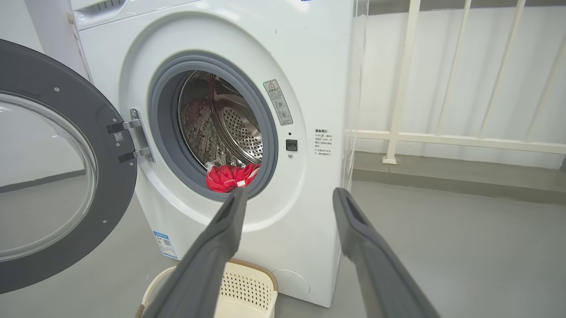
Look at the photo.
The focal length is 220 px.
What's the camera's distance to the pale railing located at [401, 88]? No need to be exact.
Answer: The depth is 93 centimetres.
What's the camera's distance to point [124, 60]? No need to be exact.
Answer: The depth is 45 centimetres.
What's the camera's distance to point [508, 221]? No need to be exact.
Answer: The depth is 76 centimetres.
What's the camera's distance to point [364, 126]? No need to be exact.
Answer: The depth is 110 centimetres.
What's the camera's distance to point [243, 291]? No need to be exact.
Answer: The depth is 57 centimetres.
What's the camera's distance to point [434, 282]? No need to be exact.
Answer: The depth is 59 centimetres.
